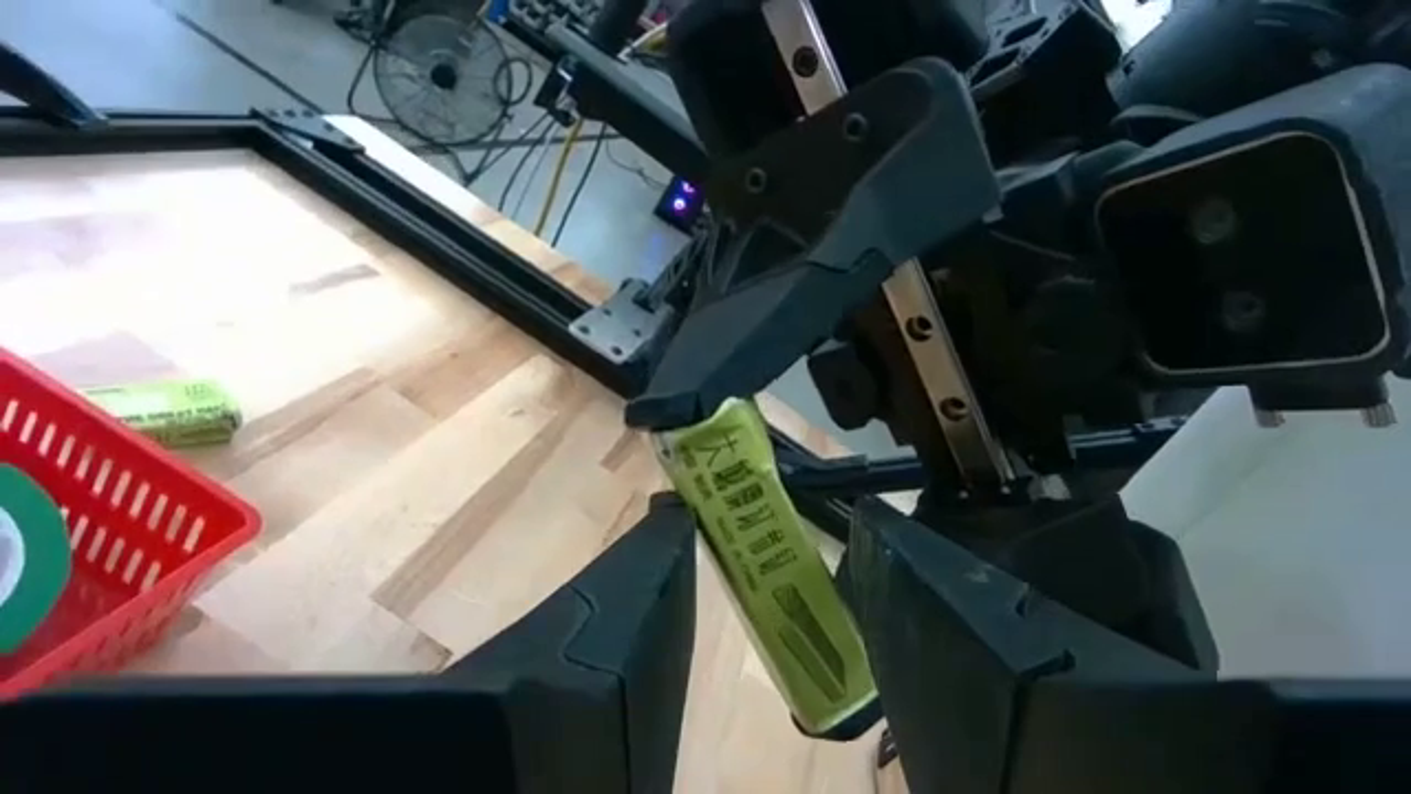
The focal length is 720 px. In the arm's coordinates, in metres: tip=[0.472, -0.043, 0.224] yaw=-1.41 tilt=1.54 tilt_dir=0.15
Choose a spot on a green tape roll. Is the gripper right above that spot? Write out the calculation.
Green tape roll: pixel (36, 563)
Spot straight below the gripper: (777, 527)
Offset right in the image ≈ -0.129 m
Offset up in the image ≈ 0.061 m, ignoring height (the point only appears below the landing spot because of the viewpoint)
Image right, in the arm's axes = (cos(yaw), sin(yaw)) = (cos(-1.41), sin(-1.41)) = (0.160, -0.987)
Image up, in the arm's axes = (-sin(yaw), cos(yaw)) = (0.987, 0.160)
Move = offset right · image right + offset up · image up = -0.129 · (0.160, -0.987) + 0.061 · (0.987, 0.160) = (0.040, 0.137) m
New position = tip + move = (0.472, -0.043) + (0.040, 0.137) = (0.512, 0.094) m
Length of the move = √(0.040² + 0.137²) = 0.143 m
Lined up (within 0.02 m)? 0.143 ≥ 0.02, so no
